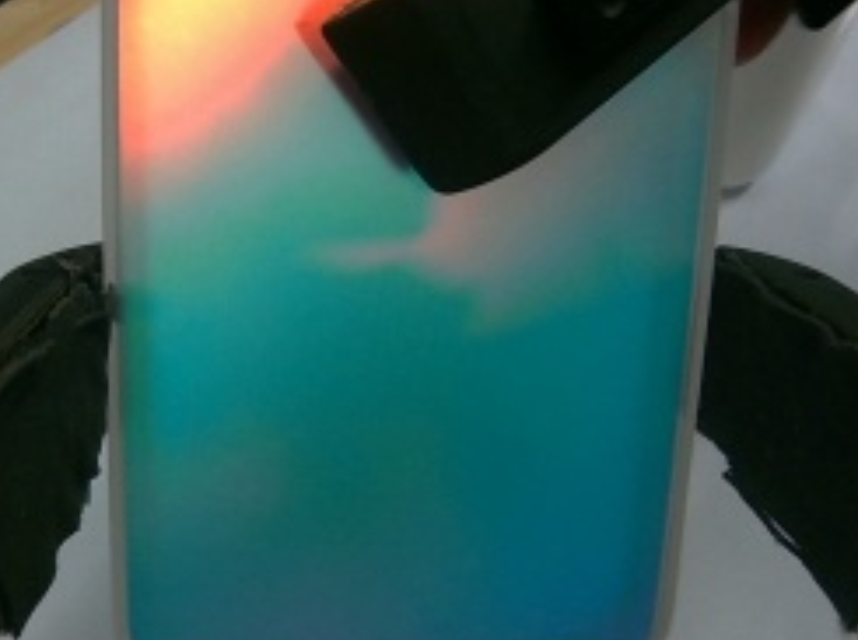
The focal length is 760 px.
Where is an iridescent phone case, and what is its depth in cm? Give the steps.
Location: (404, 361)
Edge pixels: (113, 265), (705, 265)
Apparent span = 705 − 113 = 592 px
Actual span ≈ 6.7 cm
Depth = focal length × actual span ÷ apparent span = 760 × 6.7 ÷ 592 = 8.6 cm
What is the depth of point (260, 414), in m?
0.090
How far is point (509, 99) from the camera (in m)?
0.080
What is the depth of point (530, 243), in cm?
8.5
